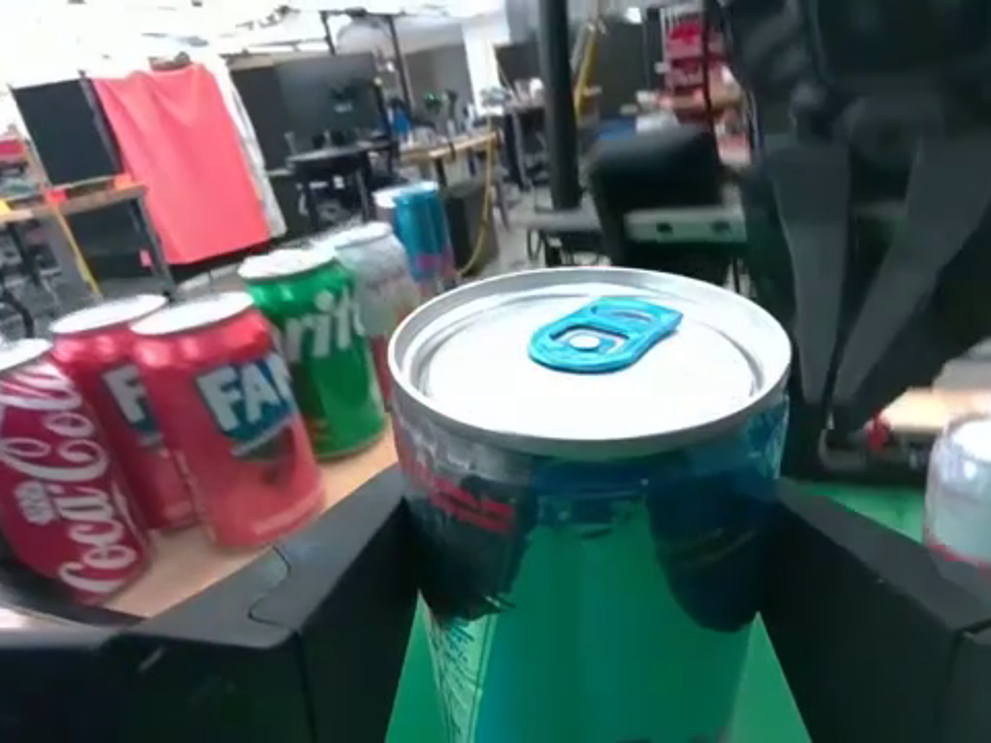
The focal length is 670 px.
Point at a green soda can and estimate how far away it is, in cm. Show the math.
Location: (298, 279)
Endpoints: (285, 250), (367, 444)
Apparent size = sqrt((367 - 285)**2 + (444 - 250)**2) = 211 px
Physical size ~ 12.7 cm
Distance from the camera = focal length * physical size / apparent size = 670 * 12.7 / 211 = 40.3 cm
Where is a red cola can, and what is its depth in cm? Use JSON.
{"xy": [91, 331], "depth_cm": 32.6}
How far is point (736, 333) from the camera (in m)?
0.085
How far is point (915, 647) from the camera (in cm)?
6.3
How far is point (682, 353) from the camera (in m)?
0.081
